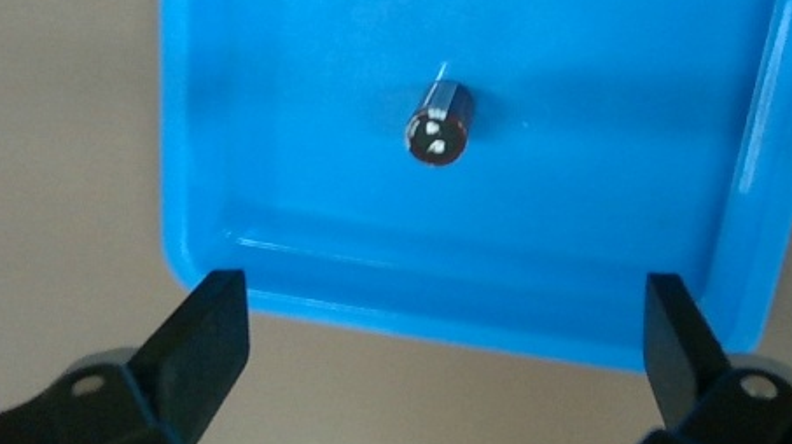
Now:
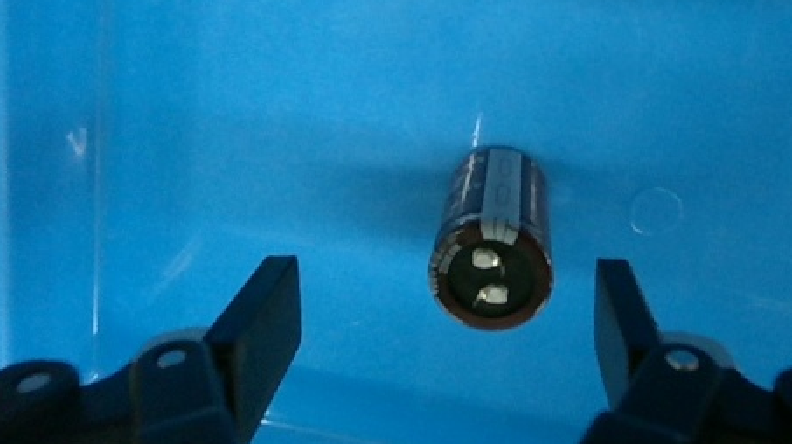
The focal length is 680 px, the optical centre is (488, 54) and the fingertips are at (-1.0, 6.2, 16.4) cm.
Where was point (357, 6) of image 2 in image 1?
[365, 8]
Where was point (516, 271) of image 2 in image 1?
[448, 134]
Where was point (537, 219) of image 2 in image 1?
[460, 110]
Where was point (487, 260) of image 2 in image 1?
[433, 128]
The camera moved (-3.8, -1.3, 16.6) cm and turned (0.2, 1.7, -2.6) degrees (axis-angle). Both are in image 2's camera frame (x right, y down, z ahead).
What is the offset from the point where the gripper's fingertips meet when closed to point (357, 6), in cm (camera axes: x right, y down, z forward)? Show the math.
Same point in image 1: (365, 8)
Lens distortion: small
Without the rotation = (365, 8) rotated by (-0.2, -1.7, 2.6) degrees = (346, 4)
Parallax in x = 346 - 357 = -11 px
Pixels from centre = 346 - 488 = -142 px
Depth = (focal length * move right - pixels from centre * move ahead) / parallax = (680 * (-3.8) - (-142) * 16.6) / (-11) = (-2584 - (-2357.2)) / (-11) = -226.8 / (-11) = 20.6 cm
Right of the camera = (x - centre x) * depth / focal length = (357 - 488) * 20.6 / 680 = -4.0 cm
Down from the camera = (y - centre y) * depth / focal length = (6 - 54) * 20.6 / 680 = -1.5 cm
From the fingertips = (right, down, depth) - fingertips = (-4.0, -1.5, 20.6) - (-1.0, 6.2, 16.4) = (-3.0, -7.7, 4.2) cm
Would the fingertips close on that exact spot? no
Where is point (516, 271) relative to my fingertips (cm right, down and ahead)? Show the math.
Same point in image 1: (448, 134)
Lens distortion: small
Without the rotation = (448, 134) rotated by (-0.2, -1.7, 2.6) degrees = (424, 134)
Parallax in y = 134 - 271 = -137 px
Pixels from centre = 134 - 54 = 80 px
Depth = (focal length * move down - pixels from centre * move ahead) / parallax = (680 * (-1.3) - 80 * 16.6) / (-137) = (-884 - 1328) / (-137) = -2212 / (-137) = 16.1 cm
Right of the camera = (x - centre x) * depth / focal length = (516 - 488) * 16.1 / 680 = 0.7 cm
Down from the camera = (y - centre y) * depth / focal length = (271 - 54) * 16.1 / 680 = 5.1 cm
From the fingertips = (right, down, depth) - fingertips = (0.7, 5.1, 16.1) - (-1.0, 6.2, 16.4) = (1.7, -1.1, -0.3) cm
Would the fingertips close on that exact spot? maybe
